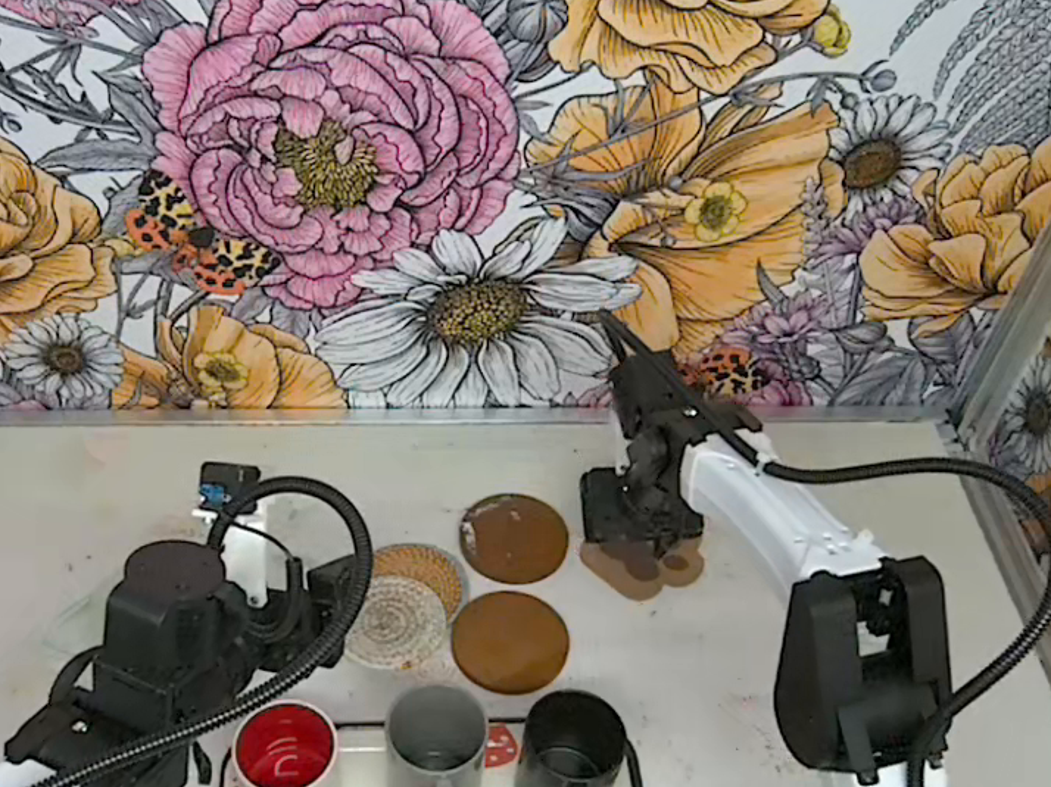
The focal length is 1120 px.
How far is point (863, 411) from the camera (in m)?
1.30
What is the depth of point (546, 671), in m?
1.04
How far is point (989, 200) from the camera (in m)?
1.09
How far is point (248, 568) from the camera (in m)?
0.72
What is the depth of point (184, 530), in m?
1.15
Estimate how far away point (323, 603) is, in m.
0.73
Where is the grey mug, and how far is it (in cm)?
(434, 736), 86.2 cm
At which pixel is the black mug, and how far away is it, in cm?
(571, 753), 94.8 cm
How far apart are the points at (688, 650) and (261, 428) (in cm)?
52.8
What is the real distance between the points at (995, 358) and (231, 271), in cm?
82.0
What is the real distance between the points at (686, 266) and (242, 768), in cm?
67.5
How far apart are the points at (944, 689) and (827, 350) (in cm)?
62.8
